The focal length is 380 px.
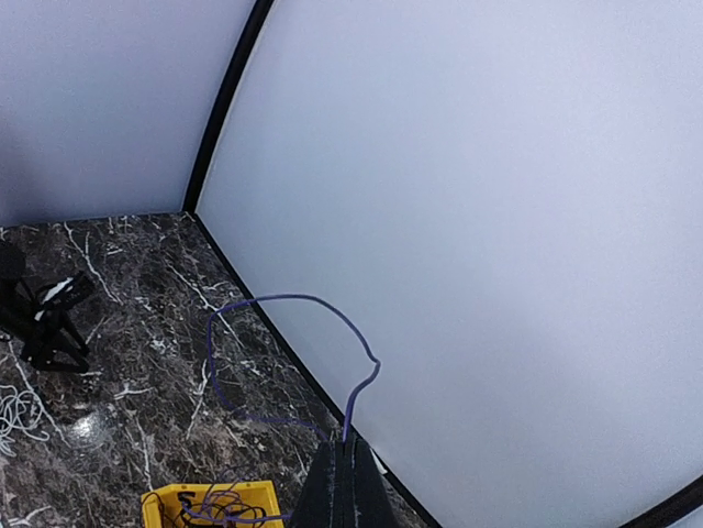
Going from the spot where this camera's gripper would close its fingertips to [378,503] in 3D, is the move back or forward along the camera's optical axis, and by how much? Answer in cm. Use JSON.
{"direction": "back", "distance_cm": 3.0}

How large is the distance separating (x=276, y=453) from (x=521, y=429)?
0.40 meters

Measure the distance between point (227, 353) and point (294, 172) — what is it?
38.1cm

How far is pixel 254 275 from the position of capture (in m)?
0.86

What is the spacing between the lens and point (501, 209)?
487mm

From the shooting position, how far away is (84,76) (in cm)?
58.2

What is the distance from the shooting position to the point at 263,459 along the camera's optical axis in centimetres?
55.2

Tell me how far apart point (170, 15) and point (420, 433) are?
964 millimetres

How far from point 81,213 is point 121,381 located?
0.50 meters

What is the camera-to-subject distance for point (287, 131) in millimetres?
743

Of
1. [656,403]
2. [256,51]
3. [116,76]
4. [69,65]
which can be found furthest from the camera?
[256,51]

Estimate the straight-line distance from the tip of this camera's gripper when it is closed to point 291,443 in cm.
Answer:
57.6

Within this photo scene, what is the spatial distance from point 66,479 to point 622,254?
2.617ft

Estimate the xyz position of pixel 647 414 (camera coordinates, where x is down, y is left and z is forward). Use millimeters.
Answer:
(201, -414, 364)

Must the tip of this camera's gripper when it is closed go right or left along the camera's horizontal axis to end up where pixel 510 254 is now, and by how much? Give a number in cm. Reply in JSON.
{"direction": "right", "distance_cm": 23.3}

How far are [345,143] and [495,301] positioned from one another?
0.37m

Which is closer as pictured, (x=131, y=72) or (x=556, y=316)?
(x=556, y=316)

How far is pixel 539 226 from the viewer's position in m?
0.45

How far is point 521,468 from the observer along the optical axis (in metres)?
0.49

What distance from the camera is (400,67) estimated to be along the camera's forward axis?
556 millimetres

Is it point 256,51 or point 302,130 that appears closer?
point 302,130

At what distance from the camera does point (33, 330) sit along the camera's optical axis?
1.250 ft

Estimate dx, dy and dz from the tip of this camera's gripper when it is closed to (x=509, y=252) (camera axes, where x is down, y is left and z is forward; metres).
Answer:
(-0.069, -0.232, 0.393)

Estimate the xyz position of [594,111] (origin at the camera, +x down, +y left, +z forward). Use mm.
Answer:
(-196, -325, 379)

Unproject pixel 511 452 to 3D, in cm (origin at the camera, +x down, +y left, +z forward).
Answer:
(29.5, -26.8, 50.1)

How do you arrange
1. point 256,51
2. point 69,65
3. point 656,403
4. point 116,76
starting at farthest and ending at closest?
point 256,51 > point 116,76 > point 69,65 > point 656,403

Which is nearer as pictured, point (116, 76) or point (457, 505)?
point (457, 505)
